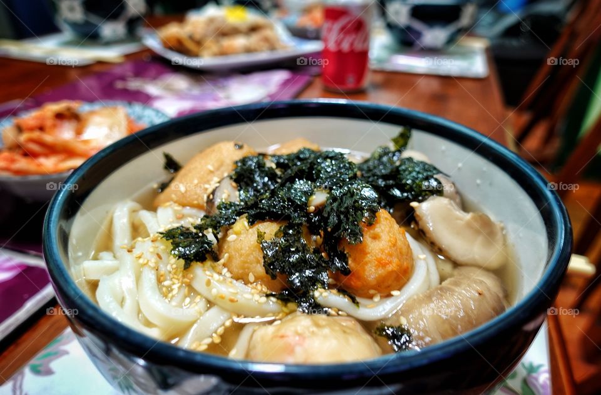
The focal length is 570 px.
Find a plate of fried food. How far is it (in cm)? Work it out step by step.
Location: (227, 40)
Endpoints: (142, 39), (322, 44)
Apparent span = √((322 - 142)² + (44 - 39)²) = 180 px
Real span ≈ 25.7 cm
Distance from the camera = focal length × real span / apparent span = 570 × 25.7 / 180 = 81.4 cm
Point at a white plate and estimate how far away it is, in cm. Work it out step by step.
Location: (238, 58)
Endpoints: (142, 42), (322, 48)
Apparent span = √((322 - 142)² + (48 - 42)²) = 180 px
Real span ≈ 24.3 cm
Distance from the camera = focal length × real span / apparent span = 570 × 24.3 / 180 = 77.0 cm
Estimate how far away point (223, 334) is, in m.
0.322
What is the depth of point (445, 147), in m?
0.383
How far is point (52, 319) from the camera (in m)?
0.352
